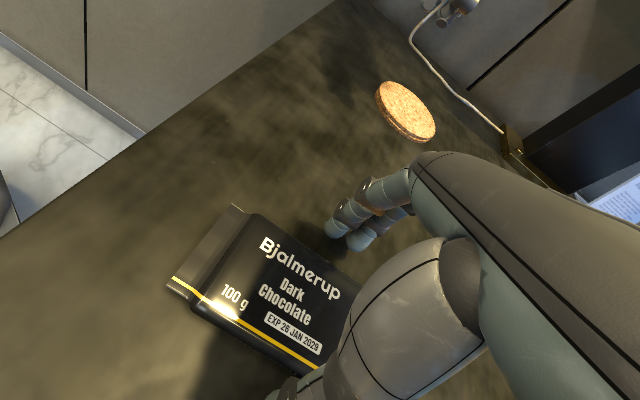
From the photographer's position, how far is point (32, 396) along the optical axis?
12.9 centimetres

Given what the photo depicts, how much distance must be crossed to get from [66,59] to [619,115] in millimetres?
1378

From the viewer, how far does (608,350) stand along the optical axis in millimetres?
49

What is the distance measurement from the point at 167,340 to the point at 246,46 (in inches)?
29.23

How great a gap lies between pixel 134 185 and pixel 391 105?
0.32 meters

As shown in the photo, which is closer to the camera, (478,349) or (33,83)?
(478,349)

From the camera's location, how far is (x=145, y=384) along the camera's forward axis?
0.15 metres

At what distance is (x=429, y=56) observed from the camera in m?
0.63

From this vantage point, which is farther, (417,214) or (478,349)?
(417,214)

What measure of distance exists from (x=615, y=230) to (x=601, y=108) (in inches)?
23.18

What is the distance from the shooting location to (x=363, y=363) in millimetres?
93

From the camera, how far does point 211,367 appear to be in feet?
0.55

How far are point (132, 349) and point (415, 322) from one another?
0.468 feet

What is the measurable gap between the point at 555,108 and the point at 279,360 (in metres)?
0.71

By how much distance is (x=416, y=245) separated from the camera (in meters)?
0.09

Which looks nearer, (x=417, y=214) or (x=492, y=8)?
(x=417, y=214)

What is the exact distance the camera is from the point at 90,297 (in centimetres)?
15.5

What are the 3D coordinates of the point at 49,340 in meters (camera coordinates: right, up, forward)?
(-0.120, -0.063, 0.140)

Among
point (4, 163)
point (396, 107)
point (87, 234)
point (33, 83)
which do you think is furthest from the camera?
point (33, 83)

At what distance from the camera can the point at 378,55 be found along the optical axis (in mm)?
498

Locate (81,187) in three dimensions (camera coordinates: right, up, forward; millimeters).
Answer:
(-135, 7, 178)

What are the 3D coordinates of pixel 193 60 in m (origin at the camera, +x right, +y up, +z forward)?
(-0.333, 0.367, 0.828)

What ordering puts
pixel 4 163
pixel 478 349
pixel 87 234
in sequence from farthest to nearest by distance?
1. pixel 4 163
2. pixel 87 234
3. pixel 478 349
